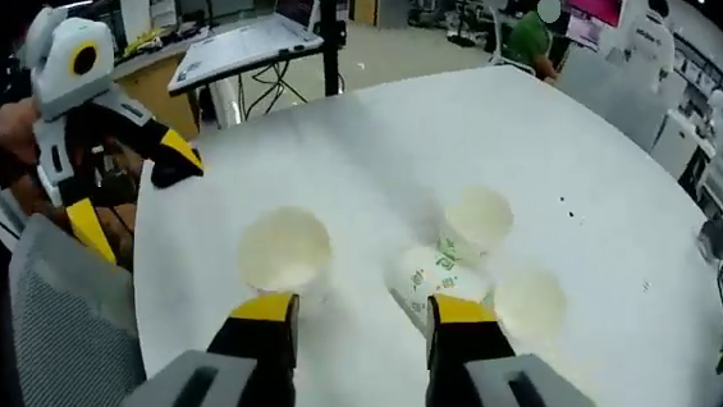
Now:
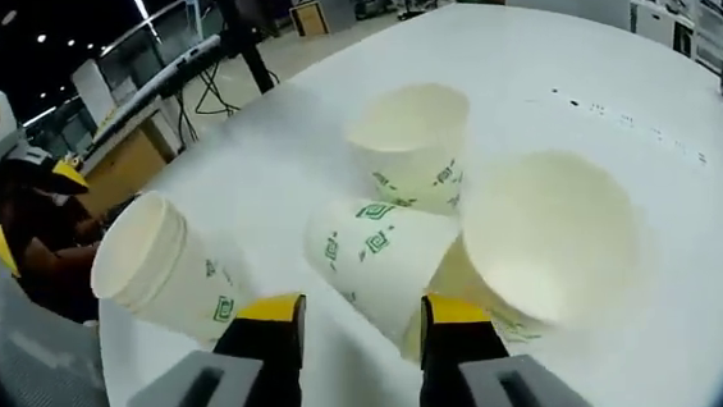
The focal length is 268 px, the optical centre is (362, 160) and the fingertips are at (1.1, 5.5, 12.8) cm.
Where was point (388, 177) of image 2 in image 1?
[456, 244]
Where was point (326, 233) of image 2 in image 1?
[415, 267]
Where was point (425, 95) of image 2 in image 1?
[490, 203]
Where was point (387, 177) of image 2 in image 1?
[455, 243]
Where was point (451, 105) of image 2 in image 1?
[503, 220]
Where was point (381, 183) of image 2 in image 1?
[448, 245]
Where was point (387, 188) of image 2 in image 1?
[449, 249]
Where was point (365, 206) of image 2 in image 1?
[440, 258]
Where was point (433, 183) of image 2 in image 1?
[476, 255]
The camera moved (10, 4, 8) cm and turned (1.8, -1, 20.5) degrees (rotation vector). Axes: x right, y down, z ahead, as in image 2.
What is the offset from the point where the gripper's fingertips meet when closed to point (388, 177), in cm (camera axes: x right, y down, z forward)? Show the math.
Same point in image 1: (456, 244)
Lens distortion: too large to triangulate
Depth by eye ≈ 14.6 cm
Right of the camera = (x - centre x) × depth / focal length = (388 - 362) × 14.6 / 268 = 1.4 cm
Down from the camera = (y - centre y) × depth / focal length = (177 - 160) × 14.6 / 268 = 0.9 cm
Offset = (right, down, depth) - fingertips = (1.4, 0.9, 14.6) - (1.1, 5.5, 12.8) = (0.3, -4.6, 1.8) cm
Between the fingers? no
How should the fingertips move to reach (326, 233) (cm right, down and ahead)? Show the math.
Same point in image 1: (415, 267)
Lens distortion: too large to triangulate
Depth by eye ≈ 13.8 cm
Right of the camera = (x - centre x) × depth / focal length = (326 - 362) × 13.8 / 268 = -1.9 cm
Down from the camera = (y - centre y) × depth / focal length = (233 - 160) × 13.8 / 268 = 3.8 cm
Offset = (right, down, depth) - fingertips = (-1.9, 3.8, 13.8) - (1.1, 5.5, 12.8) = (-3.0, -1.7, 1.0) cm
Between the fingers? maybe
